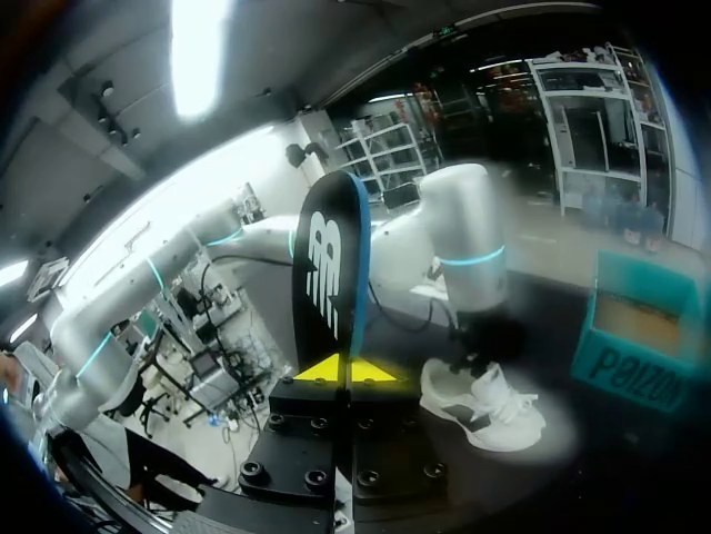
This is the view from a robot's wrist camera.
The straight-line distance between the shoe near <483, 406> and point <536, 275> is 51 centimeters.
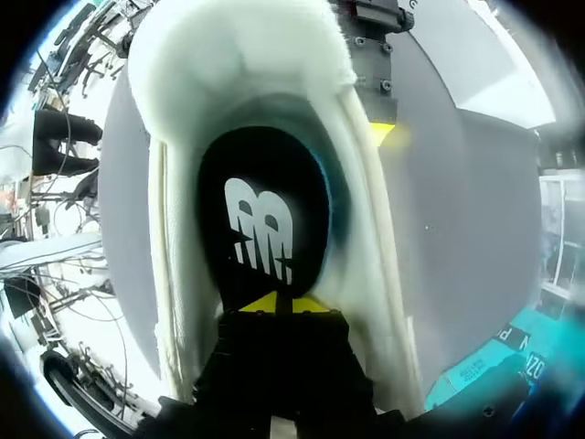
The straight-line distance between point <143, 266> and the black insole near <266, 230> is 13 centimeters.
